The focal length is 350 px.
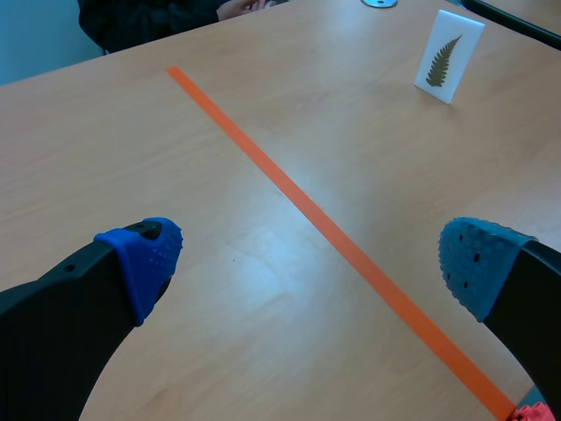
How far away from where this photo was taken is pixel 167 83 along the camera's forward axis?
0.498 metres

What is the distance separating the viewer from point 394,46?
562mm

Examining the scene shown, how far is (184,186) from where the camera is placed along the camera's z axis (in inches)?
15.35

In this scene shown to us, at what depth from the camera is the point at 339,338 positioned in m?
0.296

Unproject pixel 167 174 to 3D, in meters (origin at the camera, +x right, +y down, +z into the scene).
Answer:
(-0.134, -0.049, 0.399)

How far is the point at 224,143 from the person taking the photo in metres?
0.430

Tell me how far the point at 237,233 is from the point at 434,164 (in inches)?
9.83

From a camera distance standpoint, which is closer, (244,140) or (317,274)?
(317,274)

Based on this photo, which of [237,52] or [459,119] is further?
[237,52]

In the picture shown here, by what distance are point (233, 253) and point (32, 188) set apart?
24.8 centimetres

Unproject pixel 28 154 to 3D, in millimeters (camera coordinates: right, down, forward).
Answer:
(-310, -76, 415)

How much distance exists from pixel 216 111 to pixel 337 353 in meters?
0.339

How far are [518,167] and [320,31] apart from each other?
1.253ft

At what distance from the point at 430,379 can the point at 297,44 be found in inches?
20.18

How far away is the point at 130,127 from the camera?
44.5 cm

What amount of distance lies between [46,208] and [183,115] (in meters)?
0.198

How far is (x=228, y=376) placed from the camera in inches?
10.94

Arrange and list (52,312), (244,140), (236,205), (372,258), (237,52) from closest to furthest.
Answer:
1. (52,312)
2. (372,258)
3. (236,205)
4. (244,140)
5. (237,52)

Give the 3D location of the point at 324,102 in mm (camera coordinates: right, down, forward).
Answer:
(57, -160, 478)

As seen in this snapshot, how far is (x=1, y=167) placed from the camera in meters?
0.403

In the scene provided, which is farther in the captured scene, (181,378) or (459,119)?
(459,119)

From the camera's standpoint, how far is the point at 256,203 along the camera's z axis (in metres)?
0.377

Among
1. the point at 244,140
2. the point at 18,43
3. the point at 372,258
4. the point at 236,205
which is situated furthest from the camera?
the point at 18,43
